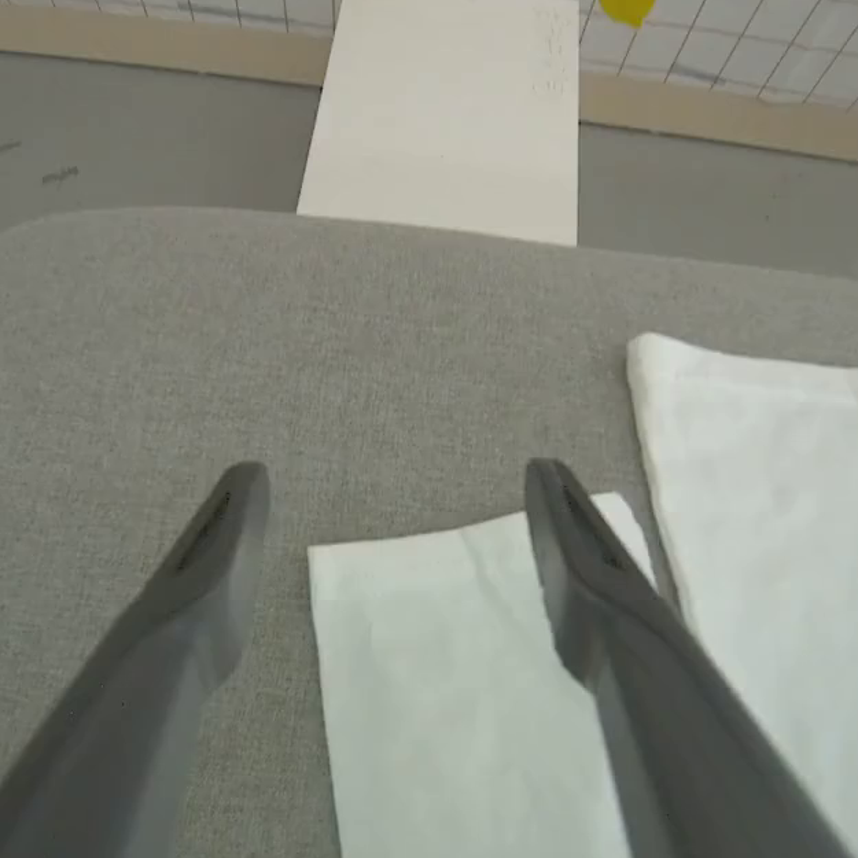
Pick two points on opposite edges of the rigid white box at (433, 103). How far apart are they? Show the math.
Actual size ≈ 22.4 cm
Opposite edges: (322, 91), (580, 121)
Size in pixels = √((580 - 322)² + (121 - 91)²) = 260 px
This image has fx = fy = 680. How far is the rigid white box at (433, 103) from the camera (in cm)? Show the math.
Distance from the camera = focal length · actual size / size in pixels = 680 · 22.4 / 260 = 58.6 cm
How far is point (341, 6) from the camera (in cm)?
62.6
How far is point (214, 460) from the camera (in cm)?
23.3
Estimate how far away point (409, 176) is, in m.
0.550
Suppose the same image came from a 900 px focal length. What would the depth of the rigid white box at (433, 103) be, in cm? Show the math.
Distance from the camera = focal length · actual size / size in pixels = 900 · 22.4 / 260 = 77.5 cm
